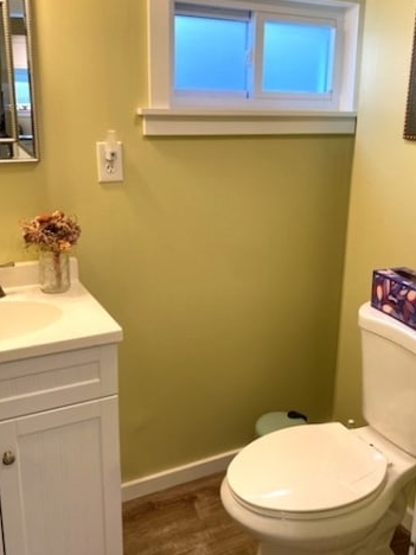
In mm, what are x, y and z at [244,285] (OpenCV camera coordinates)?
(146, 30, 2134)

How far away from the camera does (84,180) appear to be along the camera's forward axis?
1745mm

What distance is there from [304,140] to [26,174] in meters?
1.05

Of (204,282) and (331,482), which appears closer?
(331,482)

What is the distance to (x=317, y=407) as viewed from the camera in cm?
246

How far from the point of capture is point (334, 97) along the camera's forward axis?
7.02 ft

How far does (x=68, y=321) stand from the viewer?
1463 mm

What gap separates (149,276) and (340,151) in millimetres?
931

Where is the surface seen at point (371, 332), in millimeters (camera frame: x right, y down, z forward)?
(526, 176, 1729)

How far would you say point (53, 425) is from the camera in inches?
55.6

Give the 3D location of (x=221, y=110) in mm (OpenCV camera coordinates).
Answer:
(46, -586, 1857)

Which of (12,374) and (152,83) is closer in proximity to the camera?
(12,374)

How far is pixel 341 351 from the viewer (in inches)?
92.6

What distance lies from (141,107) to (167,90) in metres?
0.11

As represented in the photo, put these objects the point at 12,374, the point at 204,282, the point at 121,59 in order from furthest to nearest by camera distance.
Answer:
the point at 204,282 > the point at 121,59 > the point at 12,374

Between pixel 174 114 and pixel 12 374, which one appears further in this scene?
pixel 174 114

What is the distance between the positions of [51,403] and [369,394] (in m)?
1.02

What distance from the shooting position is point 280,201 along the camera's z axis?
6.88ft

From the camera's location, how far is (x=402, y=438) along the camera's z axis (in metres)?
1.67

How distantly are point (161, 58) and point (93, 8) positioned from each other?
10.1 inches

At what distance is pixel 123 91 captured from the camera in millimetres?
1723

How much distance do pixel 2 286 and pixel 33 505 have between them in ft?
2.14

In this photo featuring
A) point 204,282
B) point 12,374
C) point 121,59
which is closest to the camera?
point 12,374
